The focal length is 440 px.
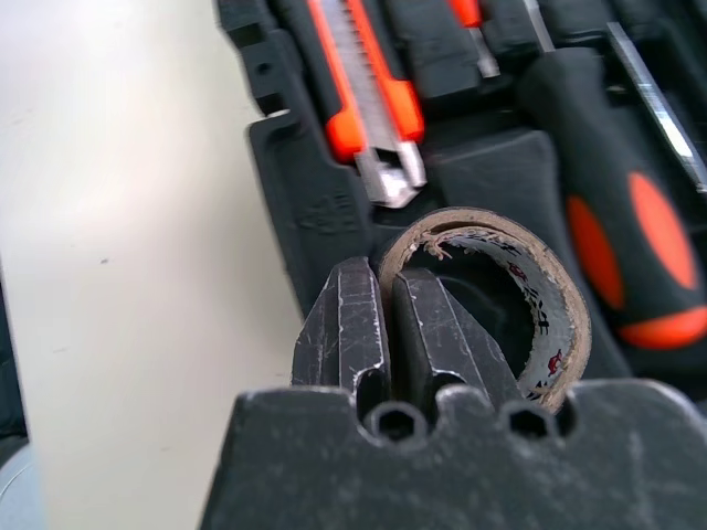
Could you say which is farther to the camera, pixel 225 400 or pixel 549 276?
pixel 225 400

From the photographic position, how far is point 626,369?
11.2 centimetres

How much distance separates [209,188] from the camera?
0.513 feet

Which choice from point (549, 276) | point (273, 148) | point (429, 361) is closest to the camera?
point (429, 361)

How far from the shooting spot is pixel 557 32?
0.448ft

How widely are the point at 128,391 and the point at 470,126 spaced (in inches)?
5.50

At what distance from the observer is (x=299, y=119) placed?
0.130 meters

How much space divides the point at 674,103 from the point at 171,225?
0.550 feet

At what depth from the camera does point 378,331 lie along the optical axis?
0.223ft

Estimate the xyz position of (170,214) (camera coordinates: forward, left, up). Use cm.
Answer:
(15.5, 6.3, 1.7)

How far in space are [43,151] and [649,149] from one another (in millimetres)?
207

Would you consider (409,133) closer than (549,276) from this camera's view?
No

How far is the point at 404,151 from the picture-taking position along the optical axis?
0.429 ft

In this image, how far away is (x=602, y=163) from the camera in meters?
0.122

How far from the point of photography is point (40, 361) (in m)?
0.144

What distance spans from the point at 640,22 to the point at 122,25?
0.190m

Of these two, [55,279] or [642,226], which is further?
[55,279]

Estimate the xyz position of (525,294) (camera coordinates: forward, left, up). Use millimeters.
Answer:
(105, -42, -8)

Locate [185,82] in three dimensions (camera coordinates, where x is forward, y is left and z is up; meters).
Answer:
(0.170, 0.064, 0.070)

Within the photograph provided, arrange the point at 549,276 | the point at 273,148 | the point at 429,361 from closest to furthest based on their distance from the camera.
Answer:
the point at 429,361
the point at 549,276
the point at 273,148

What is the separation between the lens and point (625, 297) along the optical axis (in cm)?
11.6

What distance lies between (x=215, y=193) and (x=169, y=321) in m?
0.047

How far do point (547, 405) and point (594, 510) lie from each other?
6.0 centimetres
